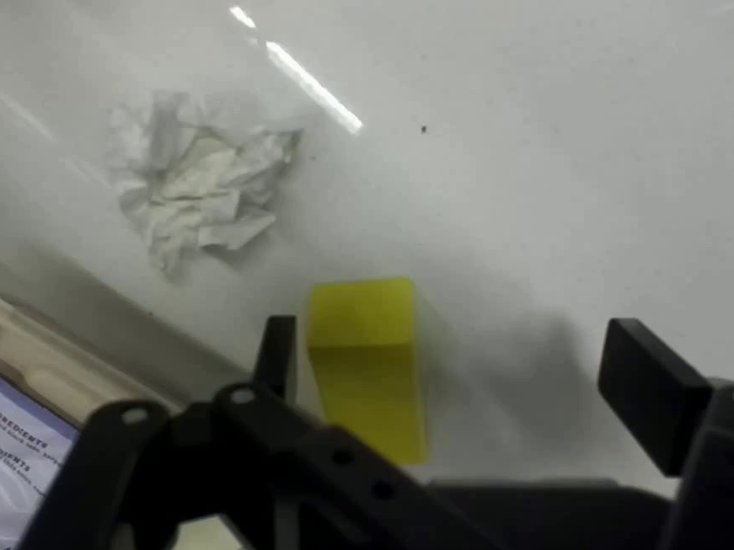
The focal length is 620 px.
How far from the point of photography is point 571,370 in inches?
7.49

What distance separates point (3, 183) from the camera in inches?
7.01

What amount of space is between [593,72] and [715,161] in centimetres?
4.0

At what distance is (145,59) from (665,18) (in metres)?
0.134

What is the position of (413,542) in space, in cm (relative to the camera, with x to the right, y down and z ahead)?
(0.5, 3.2, 7.4)

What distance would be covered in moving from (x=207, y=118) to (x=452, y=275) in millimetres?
81

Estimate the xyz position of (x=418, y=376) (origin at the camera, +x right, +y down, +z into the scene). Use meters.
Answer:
(0.014, 0.029, 0.177)

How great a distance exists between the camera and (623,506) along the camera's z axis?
0.094 m

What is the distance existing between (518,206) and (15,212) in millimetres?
148

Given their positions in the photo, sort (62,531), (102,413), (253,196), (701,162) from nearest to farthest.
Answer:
(62,531)
(102,413)
(253,196)
(701,162)

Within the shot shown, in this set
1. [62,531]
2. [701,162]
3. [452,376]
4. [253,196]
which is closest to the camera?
[62,531]

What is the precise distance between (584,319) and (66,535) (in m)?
0.148

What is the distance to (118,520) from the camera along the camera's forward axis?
84 mm

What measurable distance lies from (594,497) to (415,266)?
96 millimetres

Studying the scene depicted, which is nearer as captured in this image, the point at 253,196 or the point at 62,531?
the point at 62,531

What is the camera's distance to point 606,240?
17.7cm

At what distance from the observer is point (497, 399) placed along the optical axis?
195 millimetres

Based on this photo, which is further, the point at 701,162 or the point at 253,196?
the point at 701,162

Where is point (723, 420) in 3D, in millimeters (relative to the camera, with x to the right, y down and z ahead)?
(63, 26, 113)

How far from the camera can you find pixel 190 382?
19.7cm

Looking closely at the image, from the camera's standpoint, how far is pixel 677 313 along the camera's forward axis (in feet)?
0.600

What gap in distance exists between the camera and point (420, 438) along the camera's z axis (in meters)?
0.186

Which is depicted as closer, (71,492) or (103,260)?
(71,492)
